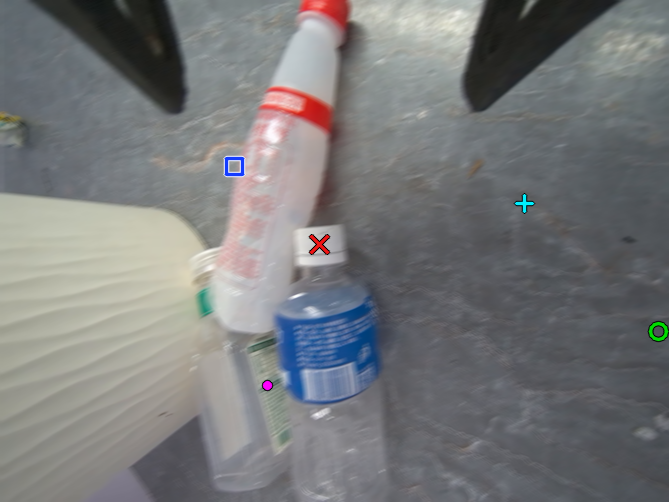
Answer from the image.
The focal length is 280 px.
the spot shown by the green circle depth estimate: 13.3 cm.
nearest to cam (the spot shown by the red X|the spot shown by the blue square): The spot shown by the red X.
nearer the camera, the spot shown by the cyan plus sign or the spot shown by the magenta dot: The spot shown by the cyan plus sign.
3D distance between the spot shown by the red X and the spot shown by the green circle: 16.8 cm.
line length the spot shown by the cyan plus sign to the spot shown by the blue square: 22.1 cm.
